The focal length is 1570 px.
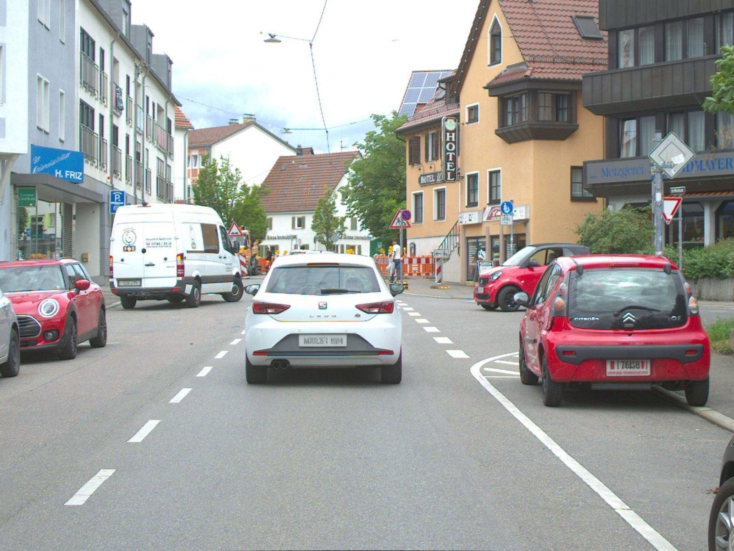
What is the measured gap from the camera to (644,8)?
50.4m

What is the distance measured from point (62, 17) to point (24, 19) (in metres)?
7.68

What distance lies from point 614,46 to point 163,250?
85.5 ft

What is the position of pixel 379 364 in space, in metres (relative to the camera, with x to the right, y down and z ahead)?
(0.13, 0.92, 16.48)

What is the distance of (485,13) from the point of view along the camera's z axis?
2418 inches

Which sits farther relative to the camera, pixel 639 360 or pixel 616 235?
pixel 616 235

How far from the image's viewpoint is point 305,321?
53.8 feet

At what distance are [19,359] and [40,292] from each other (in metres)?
3.75

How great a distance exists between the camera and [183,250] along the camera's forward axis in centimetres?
3885

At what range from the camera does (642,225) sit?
45.7 m

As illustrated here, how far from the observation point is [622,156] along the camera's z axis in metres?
58.4

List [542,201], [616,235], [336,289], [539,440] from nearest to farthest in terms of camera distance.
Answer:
[539,440] < [336,289] < [616,235] < [542,201]

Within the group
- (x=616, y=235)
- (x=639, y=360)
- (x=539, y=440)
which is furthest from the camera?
(x=616, y=235)

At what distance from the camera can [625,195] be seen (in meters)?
51.2

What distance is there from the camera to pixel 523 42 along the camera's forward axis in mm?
59393

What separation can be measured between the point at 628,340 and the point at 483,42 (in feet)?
158

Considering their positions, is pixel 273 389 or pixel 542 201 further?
pixel 542 201

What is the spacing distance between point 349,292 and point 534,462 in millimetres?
5302

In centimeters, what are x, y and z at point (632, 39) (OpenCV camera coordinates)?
(863, -761, 5104)

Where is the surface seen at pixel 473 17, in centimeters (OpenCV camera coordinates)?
(415, -1000, 6146)

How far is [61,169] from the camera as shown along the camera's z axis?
45.0 meters

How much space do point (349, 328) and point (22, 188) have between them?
86.8 feet

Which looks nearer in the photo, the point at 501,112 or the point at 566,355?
the point at 566,355
